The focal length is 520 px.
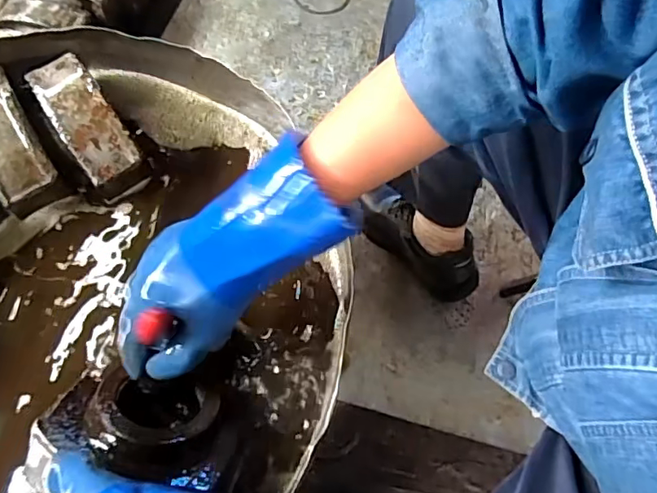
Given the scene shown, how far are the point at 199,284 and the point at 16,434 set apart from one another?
0.258 metres

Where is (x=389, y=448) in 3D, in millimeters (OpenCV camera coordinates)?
(90, 287, 815)

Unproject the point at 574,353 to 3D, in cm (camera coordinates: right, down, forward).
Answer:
(14.3, 6.0, 31.3)

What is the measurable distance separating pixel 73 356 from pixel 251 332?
171mm

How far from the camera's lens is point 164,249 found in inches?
15.40

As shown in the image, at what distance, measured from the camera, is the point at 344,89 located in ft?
3.441

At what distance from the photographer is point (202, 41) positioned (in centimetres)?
103.5

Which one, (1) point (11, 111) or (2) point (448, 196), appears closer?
(1) point (11, 111)

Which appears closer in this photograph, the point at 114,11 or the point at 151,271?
the point at 151,271

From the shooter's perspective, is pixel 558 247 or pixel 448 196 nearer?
pixel 558 247

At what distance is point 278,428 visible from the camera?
20.50 inches

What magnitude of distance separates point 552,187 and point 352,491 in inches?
20.79

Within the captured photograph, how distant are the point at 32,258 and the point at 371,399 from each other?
0.516 metres

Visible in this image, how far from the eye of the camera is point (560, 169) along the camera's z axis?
1.577ft

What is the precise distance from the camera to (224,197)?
37.0 cm

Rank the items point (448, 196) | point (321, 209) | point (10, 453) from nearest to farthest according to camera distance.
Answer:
point (321, 209) → point (10, 453) → point (448, 196)

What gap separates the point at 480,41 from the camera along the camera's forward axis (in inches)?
11.53

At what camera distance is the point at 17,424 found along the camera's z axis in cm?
50.3

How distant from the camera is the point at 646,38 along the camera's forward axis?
231 millimetres

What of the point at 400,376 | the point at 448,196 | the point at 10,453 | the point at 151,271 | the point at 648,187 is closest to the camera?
the point at 648,187

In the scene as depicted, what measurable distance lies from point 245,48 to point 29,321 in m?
0.723

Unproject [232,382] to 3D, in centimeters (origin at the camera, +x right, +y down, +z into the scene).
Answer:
(-9.3, 12.8, 53.4)

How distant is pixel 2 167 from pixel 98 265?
0.137m
